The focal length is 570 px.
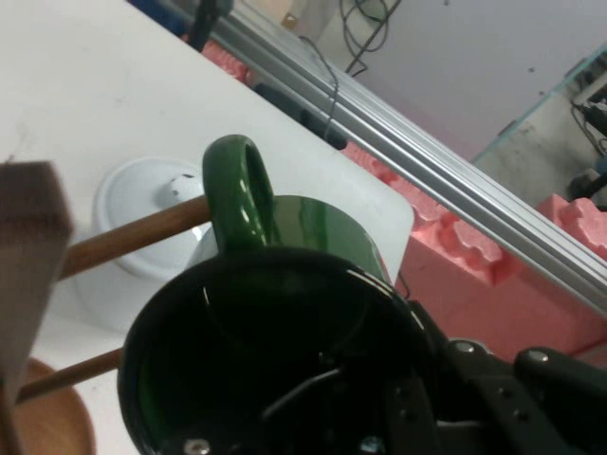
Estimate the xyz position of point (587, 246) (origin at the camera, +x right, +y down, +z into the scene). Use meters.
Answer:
(0.508, 0.036, 1.038)

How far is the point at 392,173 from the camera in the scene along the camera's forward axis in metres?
1.098

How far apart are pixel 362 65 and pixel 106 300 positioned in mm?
750

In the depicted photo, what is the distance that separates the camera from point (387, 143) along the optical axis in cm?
91.5

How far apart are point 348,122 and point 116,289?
1.851 ft

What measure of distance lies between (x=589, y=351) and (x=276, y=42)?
866 mm

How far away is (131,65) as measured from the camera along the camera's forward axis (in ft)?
2.062

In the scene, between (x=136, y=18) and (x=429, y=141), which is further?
(x=429, y=141)

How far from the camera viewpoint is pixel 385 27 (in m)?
1.008

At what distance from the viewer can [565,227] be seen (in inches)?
41.89

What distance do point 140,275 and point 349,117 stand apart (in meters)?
0.581

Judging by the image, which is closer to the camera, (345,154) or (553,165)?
(345,154)

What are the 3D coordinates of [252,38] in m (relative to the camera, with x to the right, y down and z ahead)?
(-0.078, -0.286, 0.874)

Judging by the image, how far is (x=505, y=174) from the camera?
202.2 cm

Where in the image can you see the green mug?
[313, 227]

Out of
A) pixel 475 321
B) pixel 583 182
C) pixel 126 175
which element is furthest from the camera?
pixel 583 182

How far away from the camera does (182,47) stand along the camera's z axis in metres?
0.685

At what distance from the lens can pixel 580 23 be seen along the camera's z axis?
887 mm
